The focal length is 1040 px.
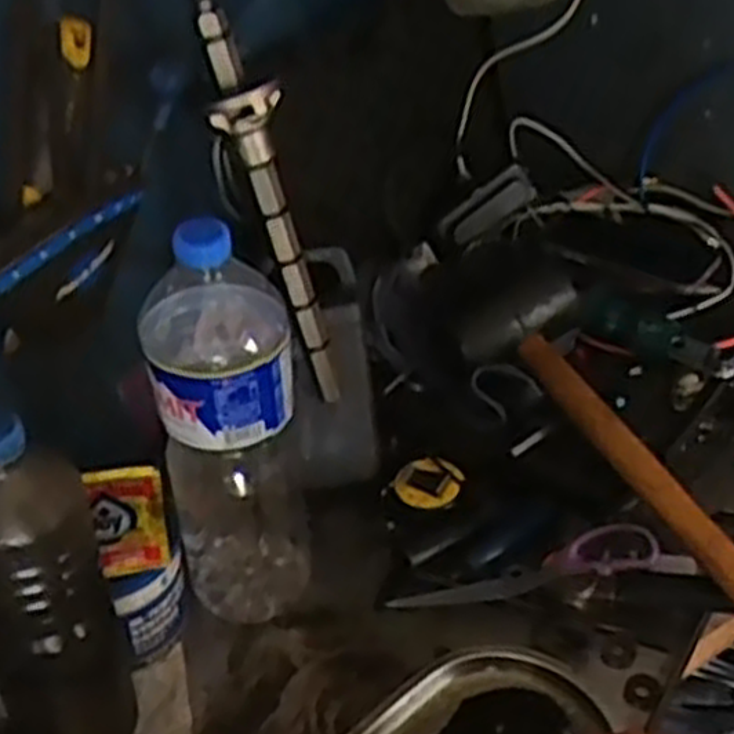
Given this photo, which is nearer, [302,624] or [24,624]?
[24,624]

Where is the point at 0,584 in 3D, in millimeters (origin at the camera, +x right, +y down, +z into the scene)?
(-189, 113, 541)

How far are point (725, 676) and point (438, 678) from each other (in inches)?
29.55

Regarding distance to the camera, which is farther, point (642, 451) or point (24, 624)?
point (642, 451)

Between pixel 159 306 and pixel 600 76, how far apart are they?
2.143 ft

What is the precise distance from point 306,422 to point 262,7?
31.5 cm

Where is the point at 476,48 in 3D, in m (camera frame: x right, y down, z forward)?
(0.102, -0.292, 0.979)

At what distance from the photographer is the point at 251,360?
617 mm

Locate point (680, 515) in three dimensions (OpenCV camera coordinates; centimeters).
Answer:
(22.1, 10.4, 71.7)

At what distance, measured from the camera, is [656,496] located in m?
0.73

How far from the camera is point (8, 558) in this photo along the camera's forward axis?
526mm

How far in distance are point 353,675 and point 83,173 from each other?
1.228 ft

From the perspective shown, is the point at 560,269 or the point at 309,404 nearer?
the point at 309,404

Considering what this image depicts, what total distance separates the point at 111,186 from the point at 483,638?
39.3 centimetres

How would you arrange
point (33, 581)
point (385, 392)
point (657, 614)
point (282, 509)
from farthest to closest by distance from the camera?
point (385, 392) → point (282, 509) → point (657, 614) → point (33, 581)

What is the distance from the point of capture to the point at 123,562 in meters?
0.67

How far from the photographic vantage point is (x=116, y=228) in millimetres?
677

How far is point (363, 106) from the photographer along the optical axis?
885mm

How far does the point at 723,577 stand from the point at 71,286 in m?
0.46

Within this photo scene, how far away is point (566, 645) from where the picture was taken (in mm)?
698

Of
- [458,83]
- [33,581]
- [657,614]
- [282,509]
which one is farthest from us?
[458,83]

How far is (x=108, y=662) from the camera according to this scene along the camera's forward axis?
623 millimetres

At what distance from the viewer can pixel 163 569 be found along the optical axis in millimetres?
681
